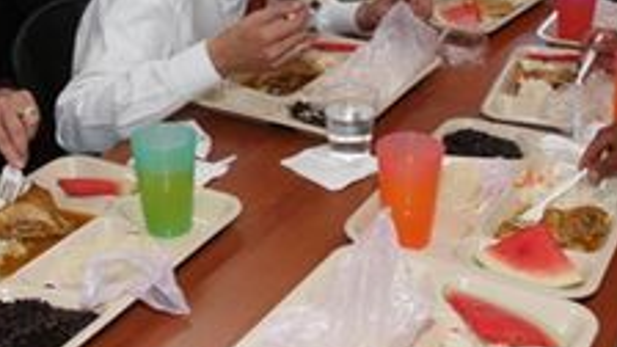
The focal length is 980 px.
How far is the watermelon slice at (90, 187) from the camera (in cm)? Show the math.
Endpoints: (59, 187), (123, 187)
Physical span ≈ 10.9 cm
Span in pixels = 123 - 59 = 64 px
Depth = focal length * physical span / span in pixels = 980 * 10.9 / 64 = 166.9 cm
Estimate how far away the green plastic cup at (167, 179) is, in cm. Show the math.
Endpoints: (166, 120), (166, 238)
Physical span ≈ 18.4 cm
Span in pixels = 238 - 120 = 118 px
Depth = focal length * physical span / span in pixels = 980 * 18.4 / 118 = 152.8 cm
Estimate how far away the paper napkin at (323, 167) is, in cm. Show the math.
Endpoints: (283, 159), (371, 176)
Physical span ≈ 16.2 cm
Span in pixels = sqrt((371 - 283)^2 + (176 - 159)^2) = 90 px
Depth = focal length * physical span / span in pixels = 980 * 16.2 / 90 = 176.4 cm
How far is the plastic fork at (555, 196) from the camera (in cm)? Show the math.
Endpoints: (520, 225), (585, 169)
Physical span ≈ 14.5 cm
Span in pixels = sqrt((585 - 520)^2 + (225 - 169)^2) = 86 px
Depth = focal length * physical span / span in pixels = 980 * 14.5 / 86 = 165.2 cm
